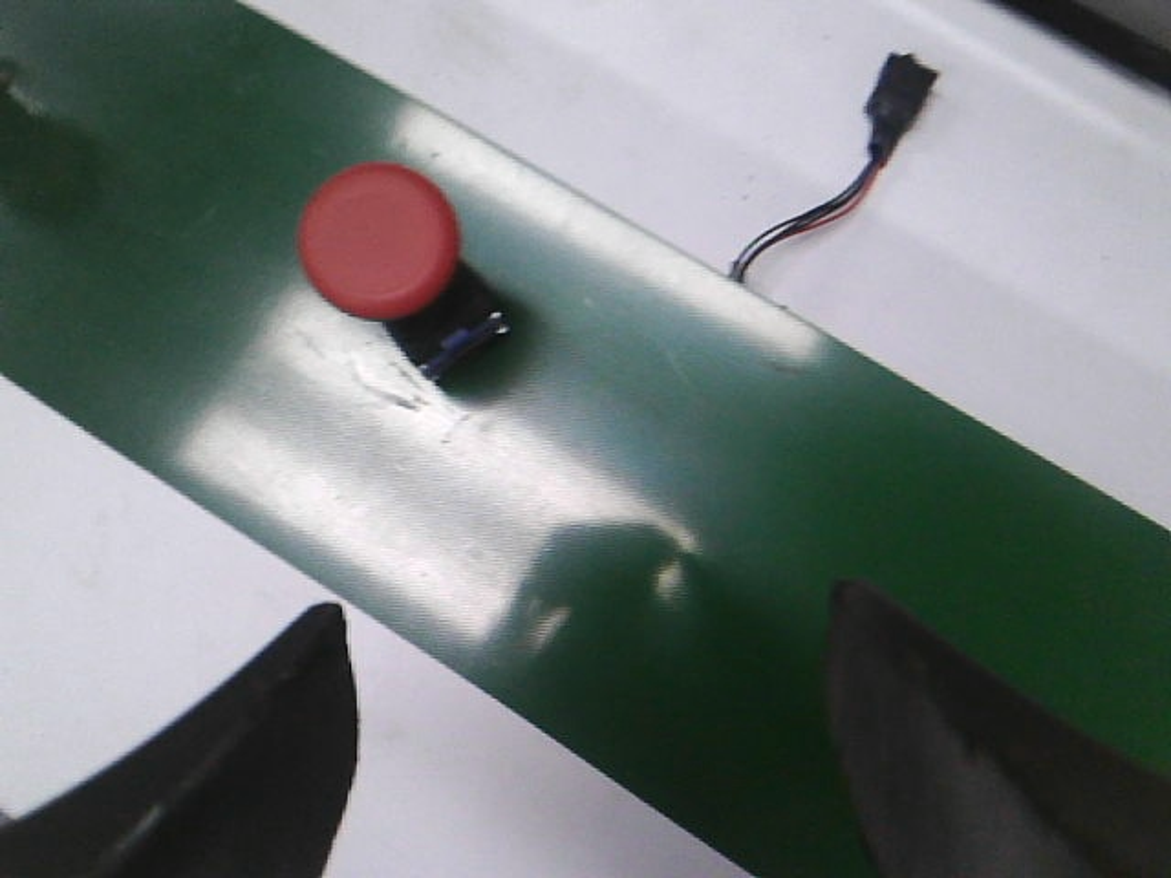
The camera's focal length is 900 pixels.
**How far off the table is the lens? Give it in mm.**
It's 341 mm up.

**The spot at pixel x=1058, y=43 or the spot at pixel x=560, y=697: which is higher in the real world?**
It's the spot at pixel x=560, y=697.

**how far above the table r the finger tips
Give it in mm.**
The drop is 221 mm.

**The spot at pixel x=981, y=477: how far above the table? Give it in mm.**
It's 71 mm up.

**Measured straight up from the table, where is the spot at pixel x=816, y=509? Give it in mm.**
It's 70 mm up.

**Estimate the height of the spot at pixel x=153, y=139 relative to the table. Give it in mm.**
It's 68 mm up.

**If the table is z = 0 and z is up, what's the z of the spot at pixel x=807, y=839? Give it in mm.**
It's 69 mm up.

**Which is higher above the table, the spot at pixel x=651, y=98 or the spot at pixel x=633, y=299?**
The spot at pixel x=633, y=299 is higher.

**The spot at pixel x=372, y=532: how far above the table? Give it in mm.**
It's 69 mm up.

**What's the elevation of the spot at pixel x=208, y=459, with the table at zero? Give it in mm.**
Its height is 69 mm.

